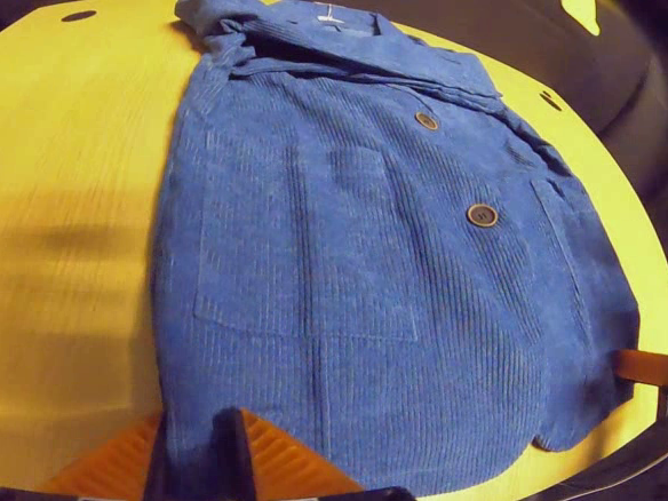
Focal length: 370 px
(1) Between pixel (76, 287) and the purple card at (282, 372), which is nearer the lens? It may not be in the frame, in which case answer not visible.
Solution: not visible
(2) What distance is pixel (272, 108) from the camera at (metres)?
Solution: 0.24m
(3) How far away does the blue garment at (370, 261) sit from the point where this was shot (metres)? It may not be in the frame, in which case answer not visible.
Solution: 0.18m
